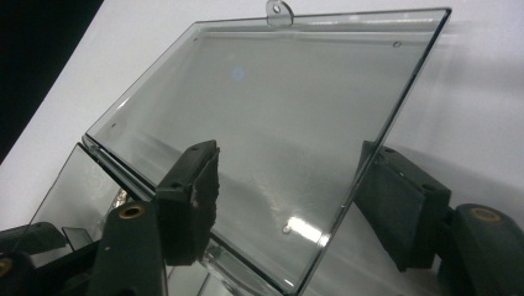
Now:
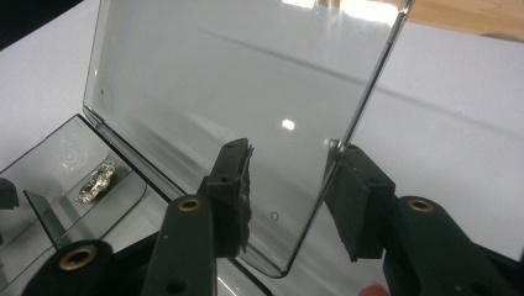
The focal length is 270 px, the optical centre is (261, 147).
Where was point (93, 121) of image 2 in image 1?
[89, 146]
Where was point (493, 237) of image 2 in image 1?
out of view
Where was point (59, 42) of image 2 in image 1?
[79, 75]
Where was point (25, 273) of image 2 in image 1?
out of view
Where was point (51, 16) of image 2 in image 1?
[71, 54]
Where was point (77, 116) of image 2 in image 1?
[78, 145]
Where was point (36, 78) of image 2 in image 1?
[69, 115]
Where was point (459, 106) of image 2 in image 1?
out of view
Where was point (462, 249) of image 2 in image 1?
on the gripper
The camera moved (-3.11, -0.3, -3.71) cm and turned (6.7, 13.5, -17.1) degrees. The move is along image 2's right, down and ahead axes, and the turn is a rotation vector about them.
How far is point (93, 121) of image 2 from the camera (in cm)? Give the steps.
In image 1: (89, 146)
Lens distortion: small
With the camera's turn undone = (89, 146) rotated by (-6.7, -13.5, 17.1) degrees = (-11, 109)
Disparity in x = -11 - 93 = -104 px
Pixels from centre = -11 - 261 = -272 px
Depth = (focal length * move right - pixels from centre * move ahead) / disparity = (270 * (-3.11) - (-272) * (-3.71)) / (-104) = (-839.7 - 1009.12) / (-104) = -1848.82 / (-104) = 17.8 cm
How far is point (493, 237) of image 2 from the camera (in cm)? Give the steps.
In image 1: out of view, so can't triangulate
Estimated depth: about 13.2 cm
